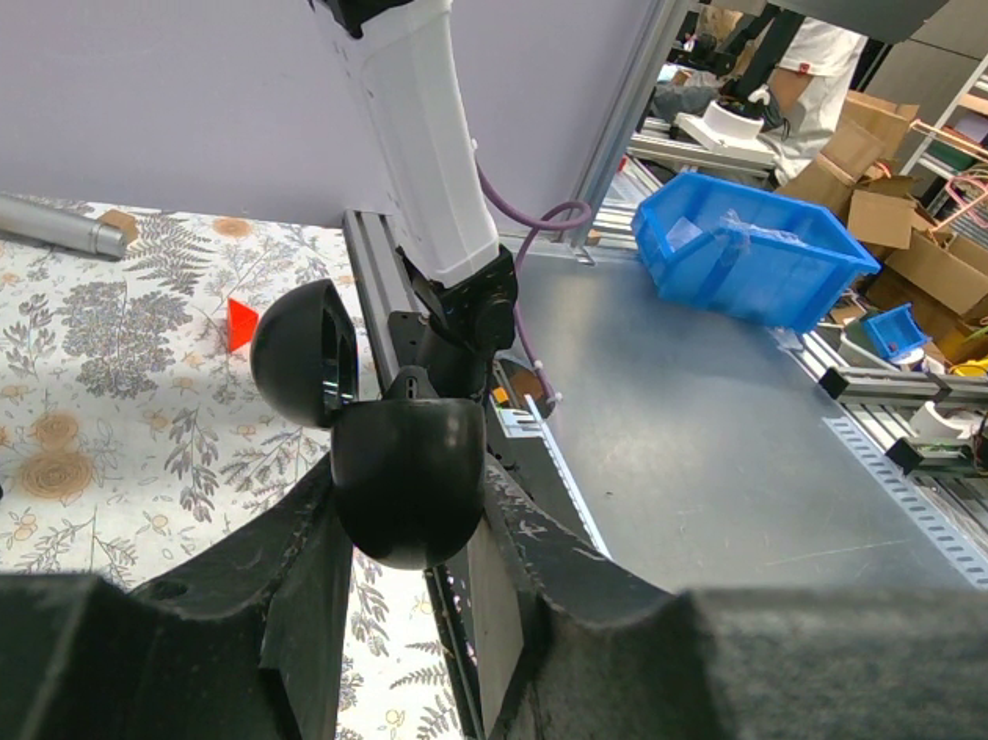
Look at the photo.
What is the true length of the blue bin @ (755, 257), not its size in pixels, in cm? about 26.1cm
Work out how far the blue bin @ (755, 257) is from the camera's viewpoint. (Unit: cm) about 76.7cm
